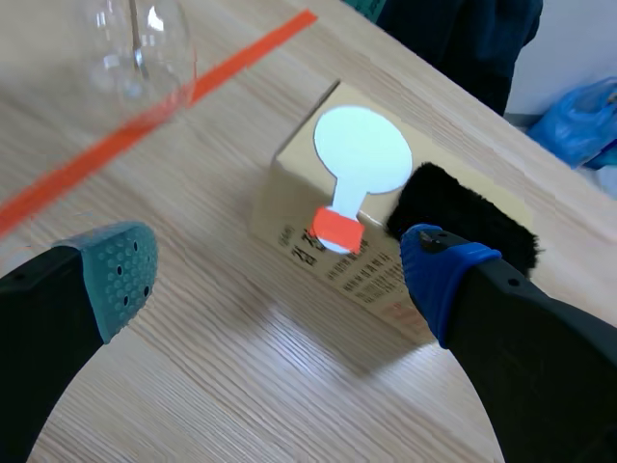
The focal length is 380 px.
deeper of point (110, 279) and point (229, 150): point (229, 150)
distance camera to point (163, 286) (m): 0.28
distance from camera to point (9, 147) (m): 0.29
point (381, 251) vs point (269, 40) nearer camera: point (381, 251)
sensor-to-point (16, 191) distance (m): 0.28
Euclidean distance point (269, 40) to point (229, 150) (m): 0.17
